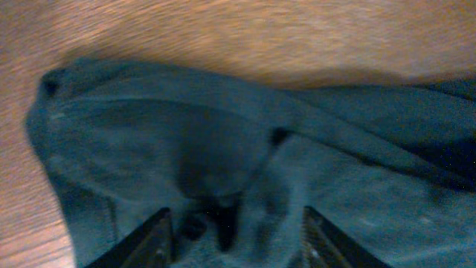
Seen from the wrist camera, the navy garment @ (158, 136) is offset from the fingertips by 3.2 centimetres to the left.
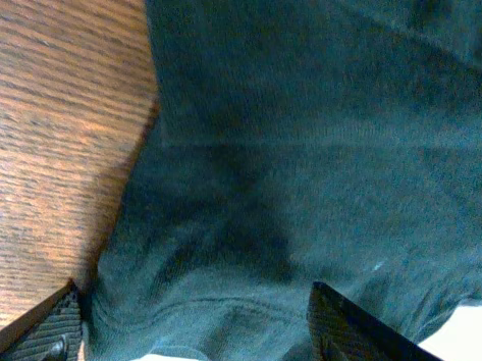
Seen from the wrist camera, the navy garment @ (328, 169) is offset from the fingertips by 3.7 centimetres to the right.
